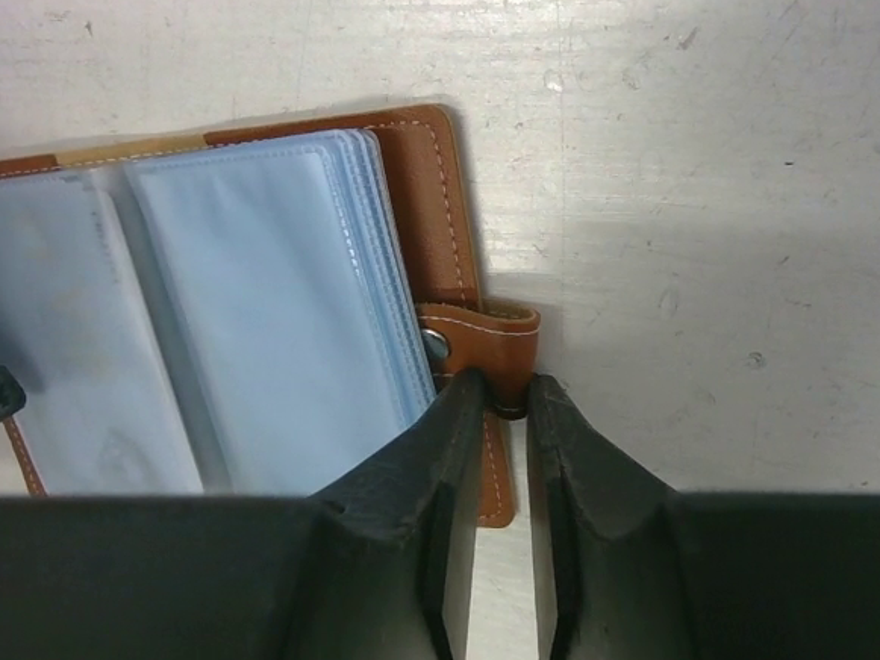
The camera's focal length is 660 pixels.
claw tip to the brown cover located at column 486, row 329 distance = 17 millimeters
